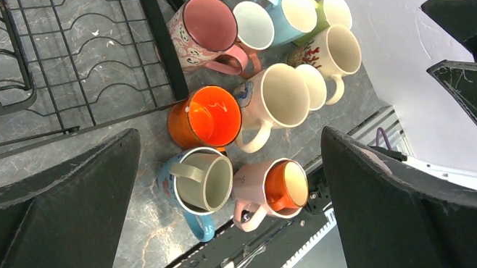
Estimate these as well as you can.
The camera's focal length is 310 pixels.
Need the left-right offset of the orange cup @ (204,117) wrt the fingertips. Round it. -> 4 centimeters to the left
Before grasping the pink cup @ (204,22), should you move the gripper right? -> No
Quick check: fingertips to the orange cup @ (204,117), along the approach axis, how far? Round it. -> ~20 centimeters
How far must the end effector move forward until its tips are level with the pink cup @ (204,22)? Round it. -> ~27 centimeters
